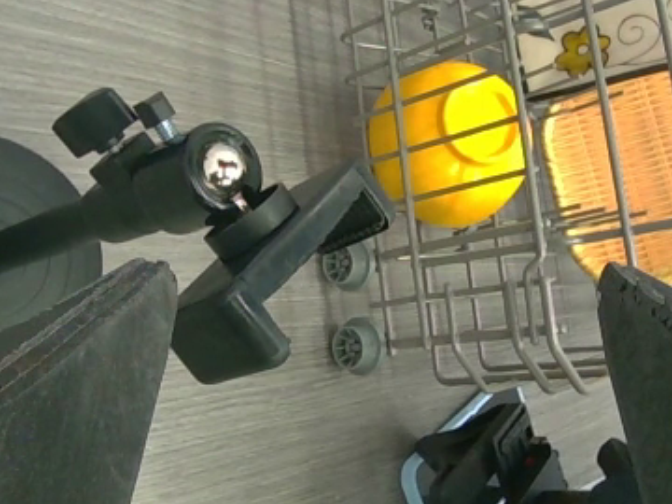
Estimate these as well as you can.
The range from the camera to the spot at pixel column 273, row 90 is 19 inches.
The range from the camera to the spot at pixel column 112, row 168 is 8 inches.
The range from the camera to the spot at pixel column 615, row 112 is 25 inches.
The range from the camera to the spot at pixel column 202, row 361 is 8 inches.
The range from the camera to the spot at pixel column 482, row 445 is 17 inches.
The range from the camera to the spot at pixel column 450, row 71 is 18 inches.
